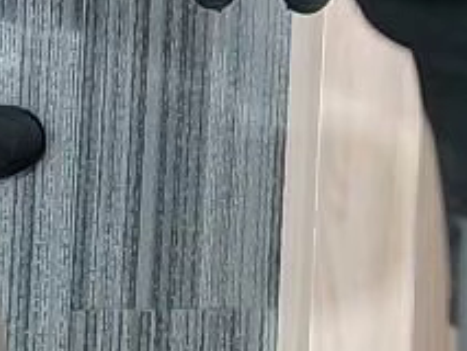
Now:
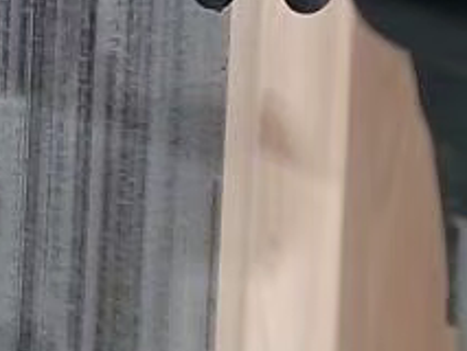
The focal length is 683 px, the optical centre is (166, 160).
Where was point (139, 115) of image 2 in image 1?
[197, 54]
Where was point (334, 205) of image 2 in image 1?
[410, 151]
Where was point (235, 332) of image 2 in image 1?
[300, 284]
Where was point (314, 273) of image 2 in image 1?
[388, 223]
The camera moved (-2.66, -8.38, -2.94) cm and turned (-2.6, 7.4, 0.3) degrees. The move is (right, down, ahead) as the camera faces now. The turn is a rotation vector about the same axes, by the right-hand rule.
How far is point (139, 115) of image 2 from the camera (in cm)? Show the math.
In image 1: (197, 54)
Lens distortion: small
Corrected for the turn = (197, 54) rotated by (2.6, -7.4, -0.3) degrees = (108, 22)
Disparity in y = 22 - 115 = -93 px
Pixels from centre = 22 - 160 = -138 px
Depth = (focal length × move down - pixels from centre × move ahead) / disparity = (683 × (-8.38) - (-138) × (-2.94)) / (-93) = (-5723.54 - 405.72) / (-93) = -6129.26 / (-93) = 65.9 cm
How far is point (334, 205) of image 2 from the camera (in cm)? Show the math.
In image 1: (410, 151)
Lens distortion: small
Corrected for the turn = (410, 151) rotated by (2.6, -7.4, -0.3) degrees = (315, 120)
Disparity in y = 120 - 205 = -85 px
Pixels from centre = 120 - 160 = -40 px
Depth = (focal length × move down - pixels from centre × move ahead) / disparity = (683 × (-8.38) - (-40) × (-2.94)) / (-85) = (-5723.54 - 117.6) / (-85) = -5841.14 / (-85) = 68.7 cm
